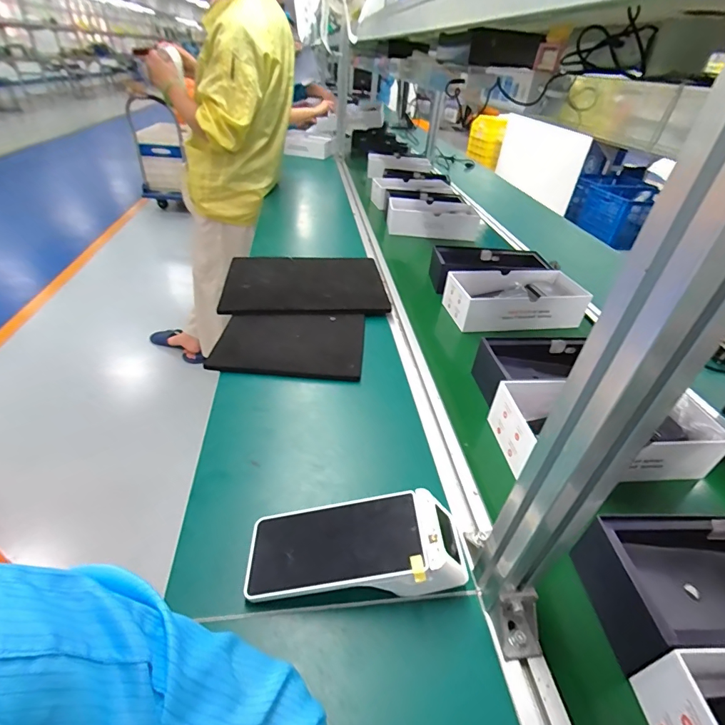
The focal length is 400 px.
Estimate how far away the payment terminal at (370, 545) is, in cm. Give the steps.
Edges: (245, 575), (458, 535)
Real span ≈ 21.0 cm
Apparent span = sqrt((458 - 245)^2 + (575 - 535)^2) = 217 px
Depth = focal length * real span / apparent span = 400 * 21.0 / 217 = 38.7 cm
